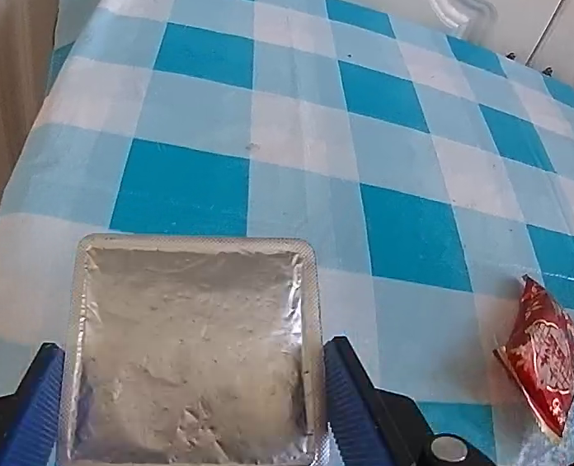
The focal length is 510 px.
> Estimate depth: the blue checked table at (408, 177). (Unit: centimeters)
27.0 centimeters
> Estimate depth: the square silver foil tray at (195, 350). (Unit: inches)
4.6 inches
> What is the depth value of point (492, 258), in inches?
10.0 inches
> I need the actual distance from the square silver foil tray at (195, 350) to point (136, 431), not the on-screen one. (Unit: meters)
0.024 meters
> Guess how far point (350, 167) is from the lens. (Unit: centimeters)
25.9 centimeters
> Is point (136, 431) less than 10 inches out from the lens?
yes
